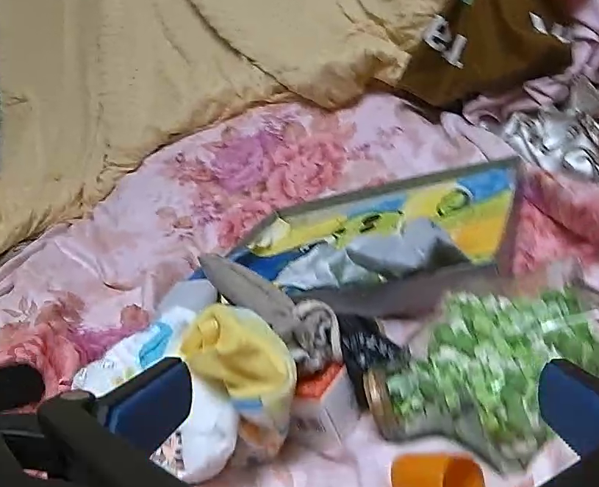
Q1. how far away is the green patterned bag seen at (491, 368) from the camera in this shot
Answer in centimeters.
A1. 30 centimeters.

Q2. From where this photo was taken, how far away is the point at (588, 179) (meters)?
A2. 0.48 meters.

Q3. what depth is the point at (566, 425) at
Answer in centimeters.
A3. 10 centimeters.

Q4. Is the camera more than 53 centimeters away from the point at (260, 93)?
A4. Yes.

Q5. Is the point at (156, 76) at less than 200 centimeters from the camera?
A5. Yes.

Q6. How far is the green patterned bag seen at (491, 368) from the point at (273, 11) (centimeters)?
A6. 98 centimeters.

